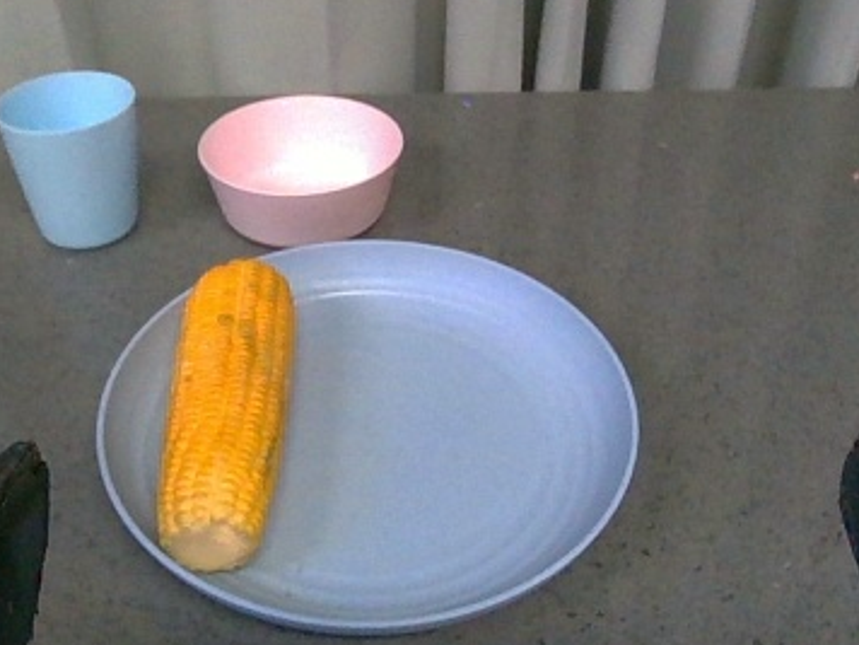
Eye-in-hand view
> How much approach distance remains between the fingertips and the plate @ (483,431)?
about 25cm
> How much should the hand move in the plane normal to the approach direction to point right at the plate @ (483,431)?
4cm to the right, 21cm down
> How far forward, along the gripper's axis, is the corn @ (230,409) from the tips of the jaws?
about 22cm
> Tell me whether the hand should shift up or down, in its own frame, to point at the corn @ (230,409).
down
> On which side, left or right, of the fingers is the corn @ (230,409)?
left
